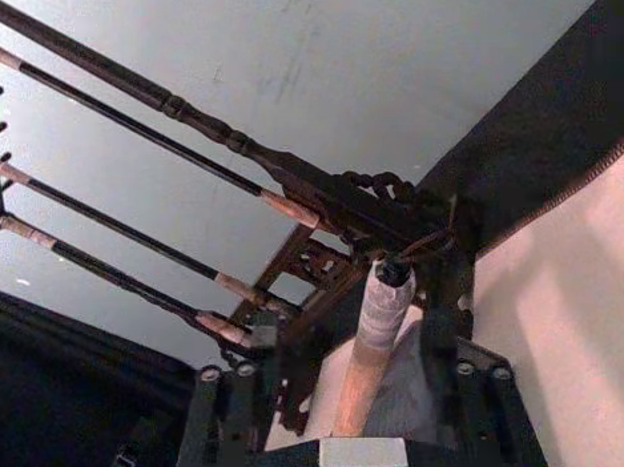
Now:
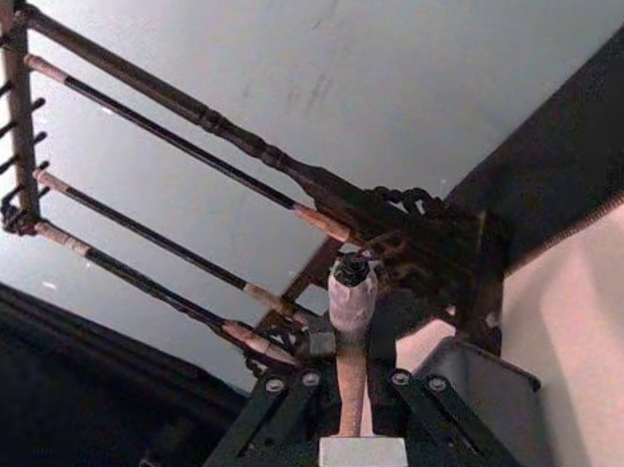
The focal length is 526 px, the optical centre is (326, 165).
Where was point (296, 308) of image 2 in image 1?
[268, 296]
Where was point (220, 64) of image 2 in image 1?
[186, 50]
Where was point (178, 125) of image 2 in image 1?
[141, 112]
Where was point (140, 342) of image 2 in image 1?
[115, 335]
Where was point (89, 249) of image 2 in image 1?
[56, 242]
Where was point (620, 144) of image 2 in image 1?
[588, 124]
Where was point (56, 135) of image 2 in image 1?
[17, 125]
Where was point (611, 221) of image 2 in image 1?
[578, 201]
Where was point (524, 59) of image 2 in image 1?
[494, 41]
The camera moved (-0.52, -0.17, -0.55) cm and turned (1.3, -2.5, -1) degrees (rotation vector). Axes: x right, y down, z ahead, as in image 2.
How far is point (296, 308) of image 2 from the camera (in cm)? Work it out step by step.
In image 1: (268, 296)
Lens distortion: small
With the camera's turn undone = (268, 296) rotated by (-1.3, 2.5, 1) degrees = (288, 307)
Shift in x = 288 - 296 = -8 px, too small to triangulate
Depth by eye ≈ 41.1 cm
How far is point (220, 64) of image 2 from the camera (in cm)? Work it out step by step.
In image 1: (186, 50)
Lens distortion: small
With the camera's turn undone = (186, 50) rotated by (-1.3, 2.5, 1) degrees = (213, 61)
Shift in x = 213 - 220 = -7 px, too small to triangulate
Depth by eye ≈ 49.2 cm
